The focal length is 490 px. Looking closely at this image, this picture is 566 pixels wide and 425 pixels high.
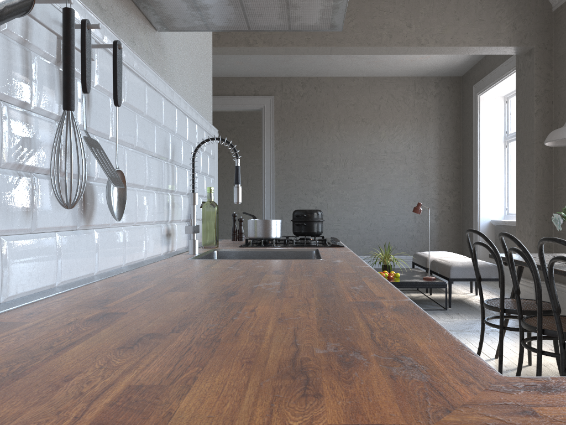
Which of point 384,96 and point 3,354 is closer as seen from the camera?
point 3,354

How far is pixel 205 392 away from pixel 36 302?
0.60 metres

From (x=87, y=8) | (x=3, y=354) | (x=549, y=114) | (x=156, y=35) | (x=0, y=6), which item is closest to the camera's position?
(x=3, y=354)

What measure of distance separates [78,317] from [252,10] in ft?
4.20

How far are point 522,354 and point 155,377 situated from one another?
261cm

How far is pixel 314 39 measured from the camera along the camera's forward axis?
5193mm

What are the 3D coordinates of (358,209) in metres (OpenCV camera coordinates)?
(0.91, -0.05, 8.24)

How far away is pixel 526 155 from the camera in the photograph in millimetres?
5377

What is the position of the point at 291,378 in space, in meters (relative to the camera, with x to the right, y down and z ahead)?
(-0.01, 0.16, 0.48)

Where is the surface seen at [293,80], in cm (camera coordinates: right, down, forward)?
(-17, -222, 824)

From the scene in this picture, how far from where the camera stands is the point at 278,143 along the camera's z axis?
27.0ft

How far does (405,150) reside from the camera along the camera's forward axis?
324 inches

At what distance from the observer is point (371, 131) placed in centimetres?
824

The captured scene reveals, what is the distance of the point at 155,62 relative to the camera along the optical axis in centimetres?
187

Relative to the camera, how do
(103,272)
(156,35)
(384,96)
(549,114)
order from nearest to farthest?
1. (103,272)
2. (156,35)
3. (549,114)
4. (384,96)

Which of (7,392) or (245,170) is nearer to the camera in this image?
(7,392)

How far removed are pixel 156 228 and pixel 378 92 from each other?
23.1 feet

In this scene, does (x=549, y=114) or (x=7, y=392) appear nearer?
(x=7, y=392)

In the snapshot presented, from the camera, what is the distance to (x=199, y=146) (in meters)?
1.92

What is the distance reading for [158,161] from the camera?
5.81 ft

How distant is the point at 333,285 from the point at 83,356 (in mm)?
619

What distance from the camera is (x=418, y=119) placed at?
8.24m

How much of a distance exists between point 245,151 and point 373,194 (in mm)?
3551
